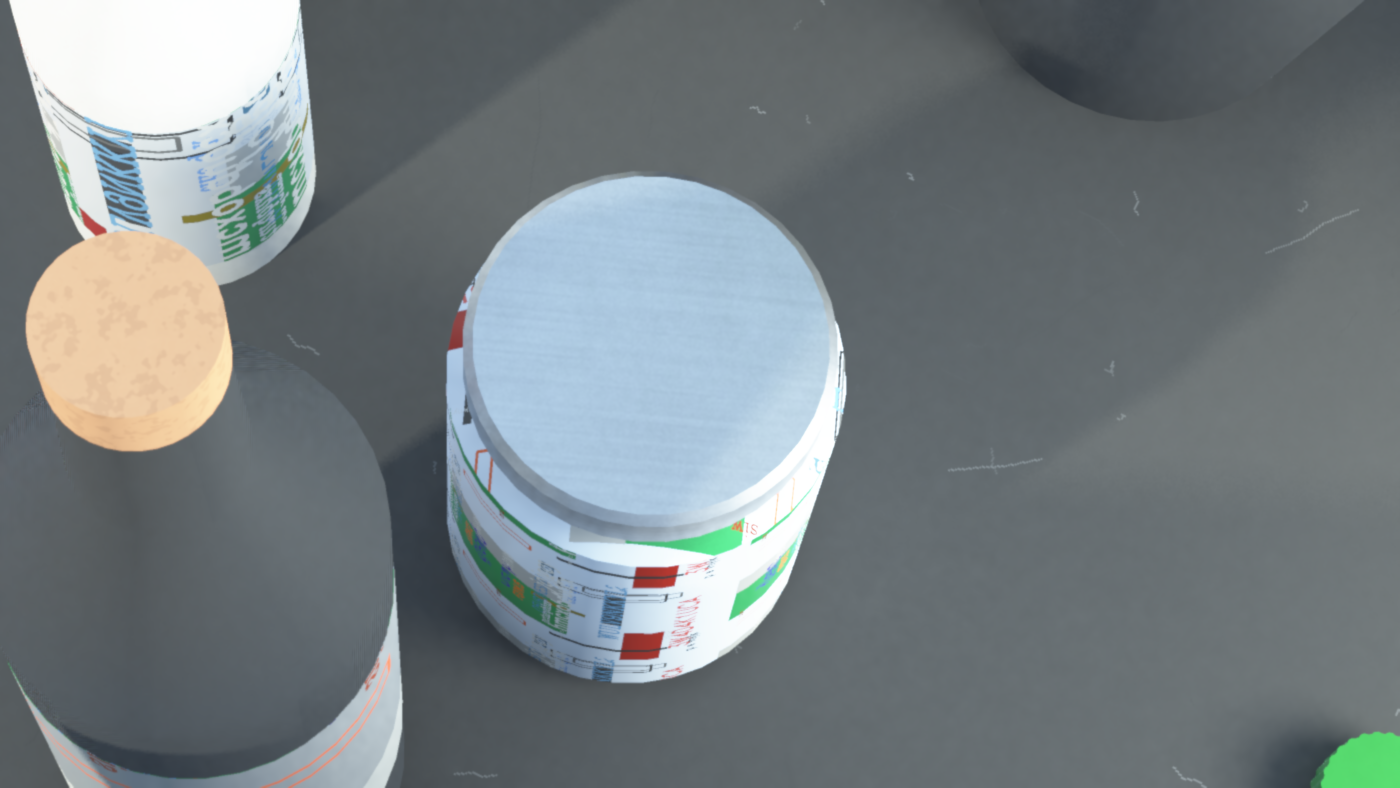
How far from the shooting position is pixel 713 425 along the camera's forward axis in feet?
2.37

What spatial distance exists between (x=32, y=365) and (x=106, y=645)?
0.799 ft

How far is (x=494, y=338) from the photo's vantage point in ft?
2.38

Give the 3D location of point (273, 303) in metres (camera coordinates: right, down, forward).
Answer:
(-0.103, -0.022, 0.859)

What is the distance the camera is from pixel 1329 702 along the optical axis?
845mm

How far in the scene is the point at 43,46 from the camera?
2.455 ft

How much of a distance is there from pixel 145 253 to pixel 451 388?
0.663 feet

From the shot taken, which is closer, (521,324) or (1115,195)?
(521,324)

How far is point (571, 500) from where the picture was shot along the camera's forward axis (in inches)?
28.19

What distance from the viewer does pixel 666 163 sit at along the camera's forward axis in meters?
0.88

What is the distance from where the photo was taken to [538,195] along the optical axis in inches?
34.34

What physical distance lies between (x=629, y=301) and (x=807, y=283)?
37mm

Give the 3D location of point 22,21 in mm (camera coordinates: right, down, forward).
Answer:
(-143, -79, 751)

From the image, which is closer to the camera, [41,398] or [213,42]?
[41,398]

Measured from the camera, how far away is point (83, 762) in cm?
68.6

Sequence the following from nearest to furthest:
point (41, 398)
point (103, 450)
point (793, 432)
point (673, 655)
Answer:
point (103, 450)
point (41, 398)
point (793, 432)
point (673, 655)
